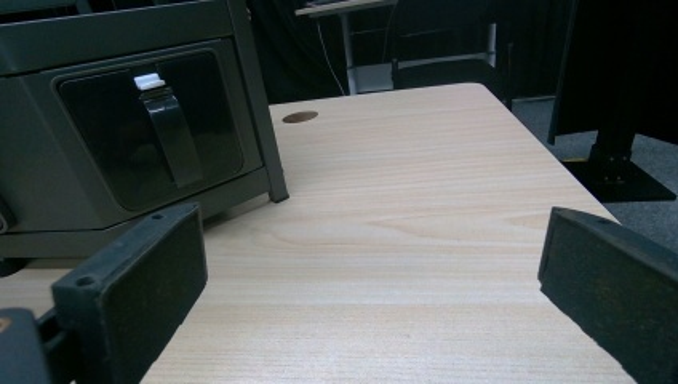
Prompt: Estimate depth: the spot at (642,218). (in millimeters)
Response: about 1210 mm

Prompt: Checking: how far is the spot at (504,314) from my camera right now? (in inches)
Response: about 8.8 in

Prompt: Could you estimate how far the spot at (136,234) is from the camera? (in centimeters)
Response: about 7.5 cm

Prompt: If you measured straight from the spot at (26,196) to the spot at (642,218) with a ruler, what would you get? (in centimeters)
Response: about 161.6 cm

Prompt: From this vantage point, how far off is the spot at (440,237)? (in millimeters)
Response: about 300 mm

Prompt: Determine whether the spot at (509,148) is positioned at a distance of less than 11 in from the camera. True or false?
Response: false

